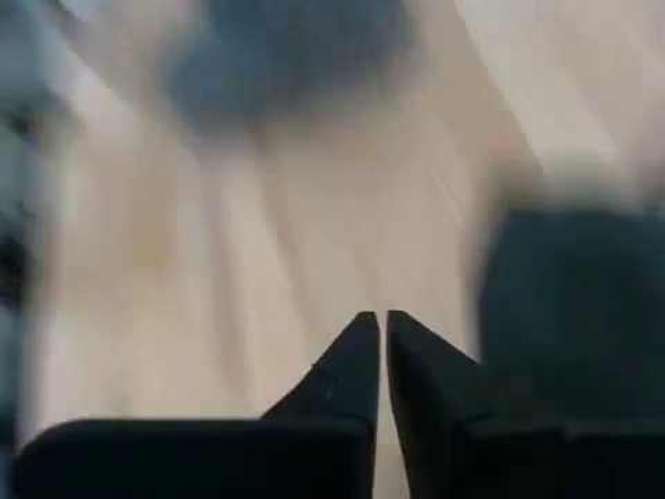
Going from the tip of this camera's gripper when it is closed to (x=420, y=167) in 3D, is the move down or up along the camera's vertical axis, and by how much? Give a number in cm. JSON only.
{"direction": "up", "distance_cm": 8.6}

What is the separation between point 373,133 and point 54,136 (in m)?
0.40

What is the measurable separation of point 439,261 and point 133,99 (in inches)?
16.33

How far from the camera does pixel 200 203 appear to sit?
0.41 m

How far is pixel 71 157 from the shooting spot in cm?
50.8

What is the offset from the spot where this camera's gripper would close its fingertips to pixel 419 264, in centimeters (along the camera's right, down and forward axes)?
(5.2, -0.8, 21.5)

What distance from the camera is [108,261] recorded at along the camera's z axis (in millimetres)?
418

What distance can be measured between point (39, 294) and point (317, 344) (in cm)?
29.2

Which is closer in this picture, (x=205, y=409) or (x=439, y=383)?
(x=439, y=383)

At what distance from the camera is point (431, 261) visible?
1.054 feet

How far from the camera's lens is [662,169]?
30.0 centimetres

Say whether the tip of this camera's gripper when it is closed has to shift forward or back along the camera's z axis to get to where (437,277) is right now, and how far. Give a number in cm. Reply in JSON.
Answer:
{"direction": "forward", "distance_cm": 20.6}

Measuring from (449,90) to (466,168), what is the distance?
0.08 m

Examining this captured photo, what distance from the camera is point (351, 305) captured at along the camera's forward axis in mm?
325

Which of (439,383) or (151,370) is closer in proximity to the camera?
(439,383)

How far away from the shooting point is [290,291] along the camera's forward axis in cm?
34.6

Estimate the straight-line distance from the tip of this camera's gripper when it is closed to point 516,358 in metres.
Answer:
0.20

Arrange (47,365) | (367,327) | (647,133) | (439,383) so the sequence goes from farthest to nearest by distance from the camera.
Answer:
(47,365) > (647,133) > (367,327) > (439,383)

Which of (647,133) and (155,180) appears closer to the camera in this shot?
(647,133)

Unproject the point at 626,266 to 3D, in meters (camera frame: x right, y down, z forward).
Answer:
(0.187, 0.011, 0.279)

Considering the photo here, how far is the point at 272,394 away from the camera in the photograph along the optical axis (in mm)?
313

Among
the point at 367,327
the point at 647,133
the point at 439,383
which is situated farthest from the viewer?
the point at 647,133

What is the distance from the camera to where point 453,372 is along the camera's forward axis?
0.232 ft

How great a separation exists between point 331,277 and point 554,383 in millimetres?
165

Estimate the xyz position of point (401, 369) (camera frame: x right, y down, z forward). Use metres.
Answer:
(0.013, 0.023, 0.083)

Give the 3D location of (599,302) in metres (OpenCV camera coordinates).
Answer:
(0.167, 0.033, 0.275)

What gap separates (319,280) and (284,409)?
0.924ft
